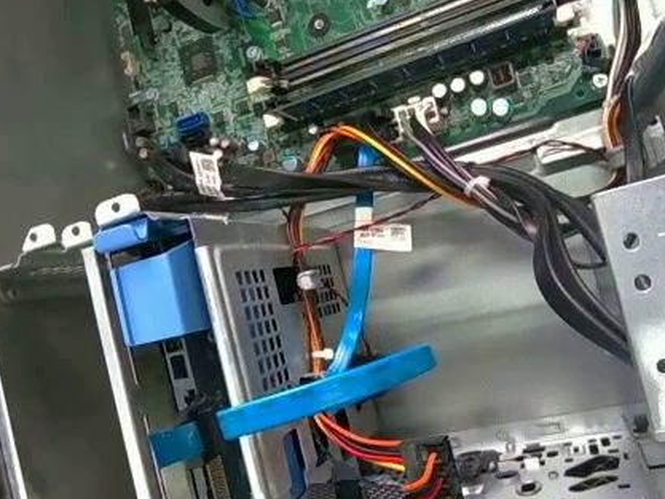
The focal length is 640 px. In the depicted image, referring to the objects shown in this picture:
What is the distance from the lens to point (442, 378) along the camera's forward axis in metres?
0.329

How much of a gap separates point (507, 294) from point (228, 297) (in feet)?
0.531

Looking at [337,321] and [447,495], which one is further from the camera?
[337,321]

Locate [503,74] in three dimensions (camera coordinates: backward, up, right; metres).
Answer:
(-0.295, 0.080, 0.078)

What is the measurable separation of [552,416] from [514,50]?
0.177 m

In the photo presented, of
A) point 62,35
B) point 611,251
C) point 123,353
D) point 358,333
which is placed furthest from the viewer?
point 62,35

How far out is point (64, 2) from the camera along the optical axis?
33.1 centimetres

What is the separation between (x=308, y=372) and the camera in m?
0.263

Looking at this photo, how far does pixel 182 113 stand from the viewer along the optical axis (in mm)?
357

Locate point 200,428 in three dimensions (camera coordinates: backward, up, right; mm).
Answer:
(-200, -57, -43)

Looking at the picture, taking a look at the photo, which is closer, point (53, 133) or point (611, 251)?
point (611, 251)

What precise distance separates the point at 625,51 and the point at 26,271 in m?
0.263

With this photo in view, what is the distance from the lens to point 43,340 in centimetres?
25.9

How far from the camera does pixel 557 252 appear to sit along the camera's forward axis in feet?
0.681

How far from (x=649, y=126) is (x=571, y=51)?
0.078m

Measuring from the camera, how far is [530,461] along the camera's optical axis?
28.1cm

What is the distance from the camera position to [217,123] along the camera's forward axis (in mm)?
347

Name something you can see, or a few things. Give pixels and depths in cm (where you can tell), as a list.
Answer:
- flat cable (361, 303)
- drive cage (267, 313): 23.9 cm
